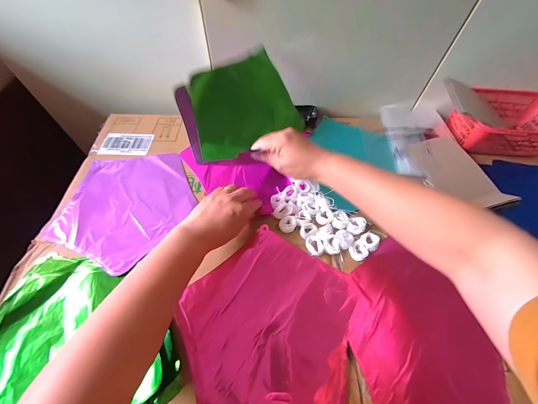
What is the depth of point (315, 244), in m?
0.37
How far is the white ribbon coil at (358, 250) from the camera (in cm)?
37.5
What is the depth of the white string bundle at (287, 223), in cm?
39.7
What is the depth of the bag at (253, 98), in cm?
44.2
